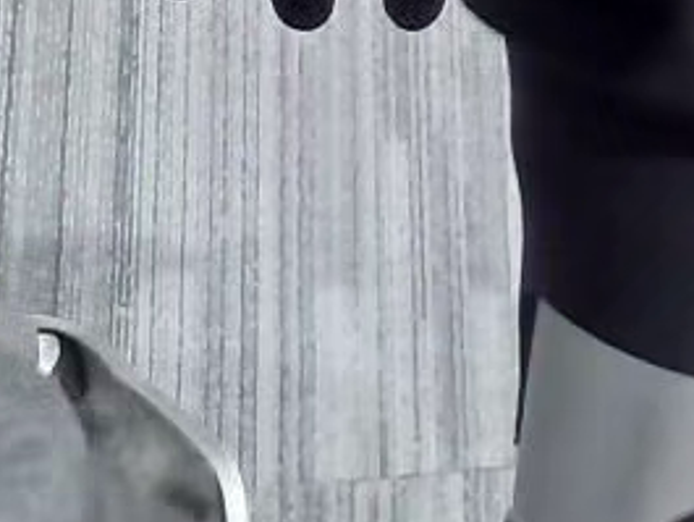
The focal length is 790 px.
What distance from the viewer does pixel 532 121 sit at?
0.227ft

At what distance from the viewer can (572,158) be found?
6.7 centimetres

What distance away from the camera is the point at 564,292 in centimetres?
7.6

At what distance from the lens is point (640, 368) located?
2.90 inches

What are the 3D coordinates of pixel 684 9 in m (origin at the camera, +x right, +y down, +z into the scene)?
(0.024, -0.018, 0.052)

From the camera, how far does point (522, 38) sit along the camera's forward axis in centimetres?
6.3

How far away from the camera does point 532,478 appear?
0.313ft

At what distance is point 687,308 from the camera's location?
0.220ft

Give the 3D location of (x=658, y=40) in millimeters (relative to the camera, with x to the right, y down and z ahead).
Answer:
(22, -16, 53)

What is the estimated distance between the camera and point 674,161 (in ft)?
0.196

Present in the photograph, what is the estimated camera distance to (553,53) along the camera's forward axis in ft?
0.198
